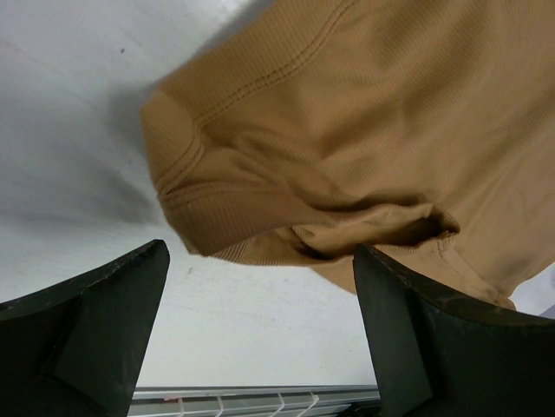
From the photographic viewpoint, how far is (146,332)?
0.129 m

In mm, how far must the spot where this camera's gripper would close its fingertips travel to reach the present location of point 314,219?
36

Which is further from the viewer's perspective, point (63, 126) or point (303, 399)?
point (303, 399)

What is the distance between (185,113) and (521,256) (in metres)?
0.438

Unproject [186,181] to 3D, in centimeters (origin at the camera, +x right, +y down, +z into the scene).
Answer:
(-3.2, -1.2, 12.9)

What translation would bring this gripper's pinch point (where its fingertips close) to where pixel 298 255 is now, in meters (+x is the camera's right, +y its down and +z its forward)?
(0.022, 0.010, 0.056)

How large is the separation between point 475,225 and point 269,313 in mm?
192

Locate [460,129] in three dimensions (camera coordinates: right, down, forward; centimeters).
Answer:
(11.0, -4.8, 19.7)

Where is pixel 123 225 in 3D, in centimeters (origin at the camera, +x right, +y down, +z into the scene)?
(-6.7, 0.6, 15.3)

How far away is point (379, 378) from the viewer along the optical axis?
114 mm

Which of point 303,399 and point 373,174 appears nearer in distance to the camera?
point 373,174

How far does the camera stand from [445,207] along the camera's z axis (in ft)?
0.794

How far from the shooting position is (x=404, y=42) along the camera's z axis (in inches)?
5.62

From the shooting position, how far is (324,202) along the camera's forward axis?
0.621 ft

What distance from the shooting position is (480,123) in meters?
0.201

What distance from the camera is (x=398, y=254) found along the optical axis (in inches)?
9.59

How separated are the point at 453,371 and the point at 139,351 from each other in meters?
0.101

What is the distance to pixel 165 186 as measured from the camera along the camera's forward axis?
4.99 inches

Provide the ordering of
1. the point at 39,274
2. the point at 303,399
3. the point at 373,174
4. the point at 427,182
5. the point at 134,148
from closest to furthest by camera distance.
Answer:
the point at 134,148 → the point at 39,274 → the point at 373,174 → the point at 427,182 → the point at 303,399

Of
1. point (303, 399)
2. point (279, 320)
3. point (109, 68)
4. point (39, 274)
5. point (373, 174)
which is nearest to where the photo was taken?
point (109, 68)

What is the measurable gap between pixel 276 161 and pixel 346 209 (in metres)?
0.064

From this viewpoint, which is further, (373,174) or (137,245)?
(373,174)

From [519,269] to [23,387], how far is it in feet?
1.685

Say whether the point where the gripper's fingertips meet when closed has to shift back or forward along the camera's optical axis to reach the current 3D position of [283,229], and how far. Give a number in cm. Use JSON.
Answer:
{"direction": "forward", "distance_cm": 4.1}

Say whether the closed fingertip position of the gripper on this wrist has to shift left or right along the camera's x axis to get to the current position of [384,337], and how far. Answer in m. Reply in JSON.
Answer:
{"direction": "right", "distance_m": 0.042}

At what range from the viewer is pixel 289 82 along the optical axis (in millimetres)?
137

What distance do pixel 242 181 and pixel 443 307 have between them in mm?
93
